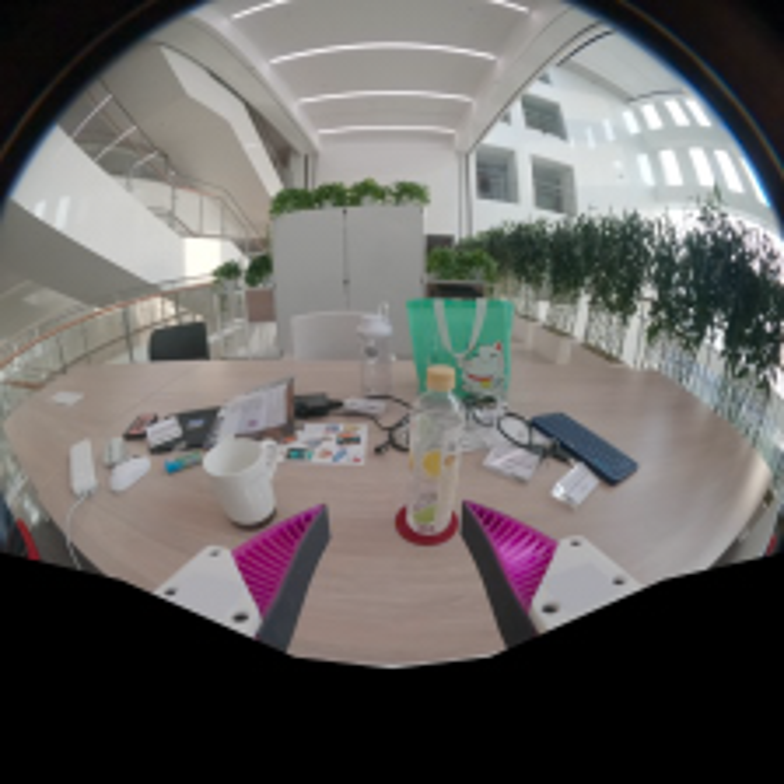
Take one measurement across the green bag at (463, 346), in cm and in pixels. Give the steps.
Real span ≈ 23.5 cm
Edges: (415, 343), (510, 349)
Apparent span = √((510 − 415)² + (349 − 343)²) = 95 px
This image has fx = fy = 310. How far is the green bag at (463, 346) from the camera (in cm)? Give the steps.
Depth = focal length × real span / apparent span = 310 × 23.5 / 95 = 76.7 cm
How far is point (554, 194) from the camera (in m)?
5.130
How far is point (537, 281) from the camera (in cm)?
385.3
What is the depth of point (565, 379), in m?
0.929
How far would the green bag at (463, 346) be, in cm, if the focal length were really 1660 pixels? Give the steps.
Depth = focal length × real span / apparent span = 1660 × 23.5 / 95 = 410.6 cm
